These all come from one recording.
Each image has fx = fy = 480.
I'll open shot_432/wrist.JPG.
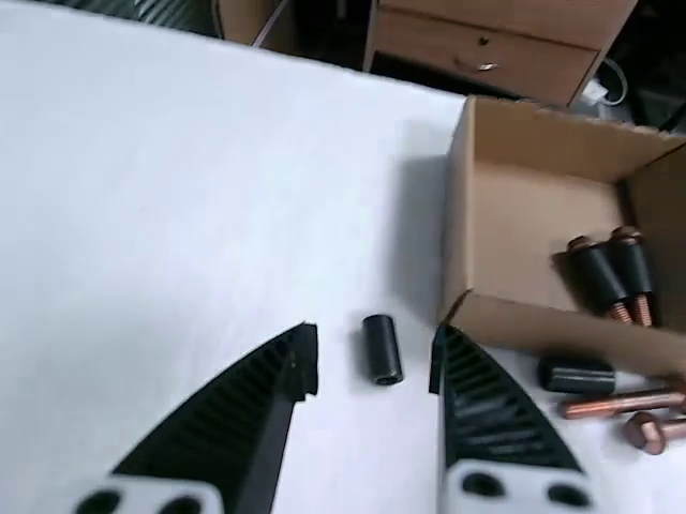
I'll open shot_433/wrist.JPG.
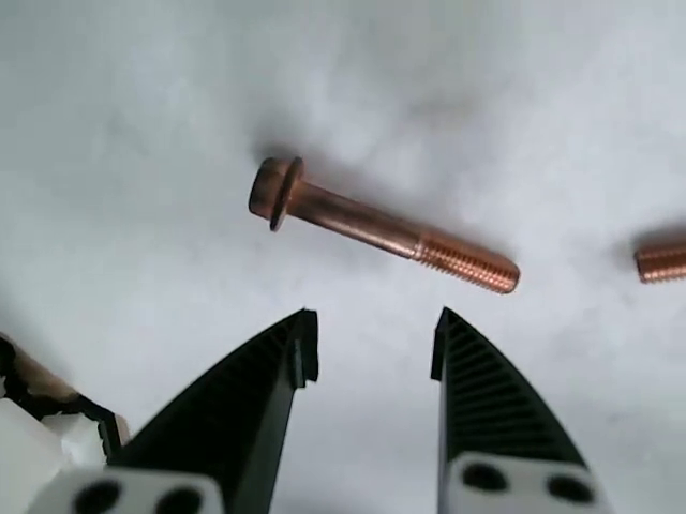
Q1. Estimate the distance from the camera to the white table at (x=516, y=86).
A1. The image puts the white table at (x=516, y=86) at a depth of 11.9cm.

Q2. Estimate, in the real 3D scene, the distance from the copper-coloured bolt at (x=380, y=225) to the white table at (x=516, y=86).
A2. A straight line from the copper-coloured bolt at (x=380, y=225) to the white table at (x=516, y=86) would be 5.0cm long.

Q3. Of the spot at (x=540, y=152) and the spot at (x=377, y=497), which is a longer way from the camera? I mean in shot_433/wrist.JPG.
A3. Of the two, the spot at (x=540, y=152) and the spot at (x=377, y=497), the farther is the spot at (x=377, y=497).

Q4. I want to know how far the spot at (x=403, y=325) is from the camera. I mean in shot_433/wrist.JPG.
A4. The estimated depth of the spot at (x=403, y=325) from the camera is 16.7cm.

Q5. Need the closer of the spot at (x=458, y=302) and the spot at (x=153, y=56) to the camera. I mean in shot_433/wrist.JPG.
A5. When the spot at (x=458, y=302) and the spot at (x=153, y=56) are compared by distance to the camera, the closer is the spot at (x=153, y=56).

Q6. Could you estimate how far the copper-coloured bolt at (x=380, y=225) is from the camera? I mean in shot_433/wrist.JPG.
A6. The depth of the copper-coloured bolt at (x=380, y=225) is 14.1cm.

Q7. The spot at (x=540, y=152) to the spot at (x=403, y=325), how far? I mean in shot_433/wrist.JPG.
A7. In the real scene, the spot at (x=540, y=152) and the spot at (x=403, y=325) are separated by 7.2cm, point to point.

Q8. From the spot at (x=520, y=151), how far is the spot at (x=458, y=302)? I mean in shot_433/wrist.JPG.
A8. The vector from the spot at (x=520, y=151) to the spot at (x=458, y=302) has a length of 5.3cm.

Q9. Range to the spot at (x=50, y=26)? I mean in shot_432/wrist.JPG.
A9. The spot at (x=50, y=26) sits 41.5cm from the camera.

